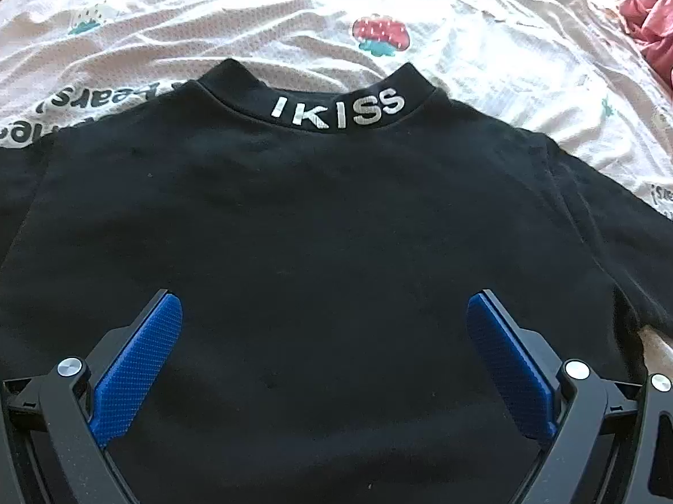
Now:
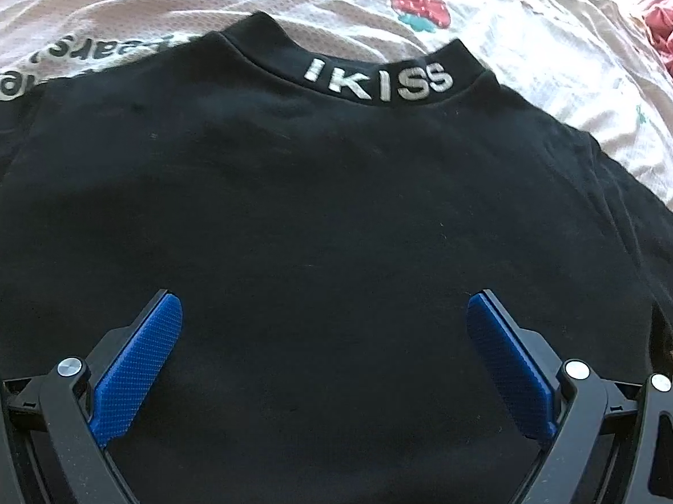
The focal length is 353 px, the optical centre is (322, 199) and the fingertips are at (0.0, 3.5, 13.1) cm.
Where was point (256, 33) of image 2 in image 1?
[228, 79]
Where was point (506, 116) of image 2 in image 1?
[458, 128]
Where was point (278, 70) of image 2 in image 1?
[248, 111]
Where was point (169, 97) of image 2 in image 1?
[160, 140]
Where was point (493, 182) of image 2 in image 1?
[442, 191]
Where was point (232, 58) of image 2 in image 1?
[209, 103]
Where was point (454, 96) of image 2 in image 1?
[405, 117]
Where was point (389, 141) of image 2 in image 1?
[348, 164]
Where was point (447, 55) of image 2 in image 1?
[400, 79]
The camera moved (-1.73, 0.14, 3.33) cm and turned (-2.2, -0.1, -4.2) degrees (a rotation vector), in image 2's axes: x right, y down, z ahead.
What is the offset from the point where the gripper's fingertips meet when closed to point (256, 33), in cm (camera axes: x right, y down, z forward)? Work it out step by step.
Match in image 1: (228, 79)
Lens distortion: too large to triangulate
Depth ≈ 17.6 cm
Right of the camera ≈ -3.6 cm
Down from the camera ≈ -9.1 cm
Offset = (right, down, depth) - fingertips = (-3.6, -9.1, 17.6) - (0.0, 3.5, 13.1) = (-3.6, -12.6, 4.5) cm
Is that point where the fingertips would close? no
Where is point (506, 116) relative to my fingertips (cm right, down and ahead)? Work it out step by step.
Match in image 1: (458, 128)
Lens distortion: too large to triangulate
Depth ≈ 20.0 cm
Right of the camera ≈ 11.9 cm
Down from the camera ≈ -5.4 cm
Offset = (right, down, depth) - fingertips = (11.9, -5.4, 20.0) - (0.0, 3.5, 13.1) = (11.9, -8.9, 6.9) cm
Is that point where the fingertips would close? no
